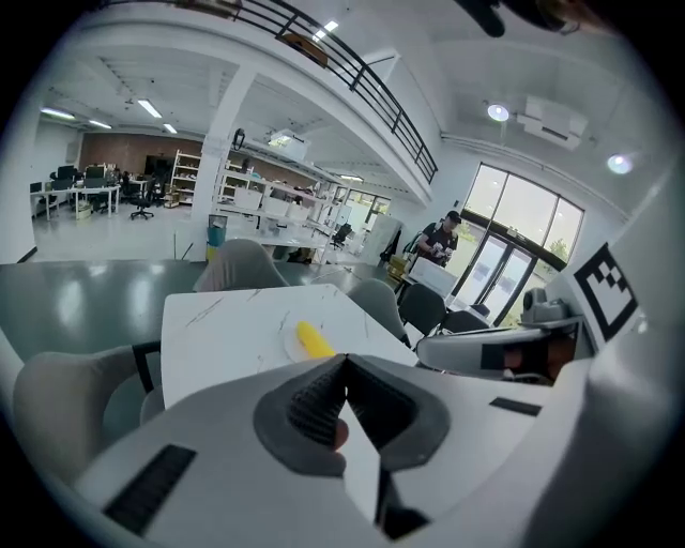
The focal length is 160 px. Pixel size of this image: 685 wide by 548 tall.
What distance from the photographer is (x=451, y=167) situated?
3.867m

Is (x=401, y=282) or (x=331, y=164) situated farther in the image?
(x=331, y=164)

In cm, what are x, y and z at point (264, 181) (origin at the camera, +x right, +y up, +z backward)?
(-101.7, 122.9, -179.9)

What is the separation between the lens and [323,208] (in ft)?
9.701

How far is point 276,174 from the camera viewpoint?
5620 millimetres

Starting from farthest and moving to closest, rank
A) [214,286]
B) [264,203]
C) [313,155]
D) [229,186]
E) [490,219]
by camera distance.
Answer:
[229,186]
[313,155]
[490,219]
[264,203]
[214,286]

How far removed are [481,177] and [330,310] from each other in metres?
5.893

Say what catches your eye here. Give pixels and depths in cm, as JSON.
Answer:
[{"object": "cob", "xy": [314, 340], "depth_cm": 39.7}]

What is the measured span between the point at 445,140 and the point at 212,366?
257.45 inches

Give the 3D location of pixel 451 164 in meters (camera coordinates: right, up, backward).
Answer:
(3.288, 3.445, -3.849)

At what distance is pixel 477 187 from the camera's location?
142.27 inches

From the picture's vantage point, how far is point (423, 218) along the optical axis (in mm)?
4519

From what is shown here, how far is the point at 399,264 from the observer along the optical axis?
12.483ft

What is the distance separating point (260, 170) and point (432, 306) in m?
7.151

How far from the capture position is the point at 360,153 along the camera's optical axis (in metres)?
3.340

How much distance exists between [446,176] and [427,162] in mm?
830

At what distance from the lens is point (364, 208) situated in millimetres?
5985

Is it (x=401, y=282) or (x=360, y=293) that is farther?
(x=401, y=282)
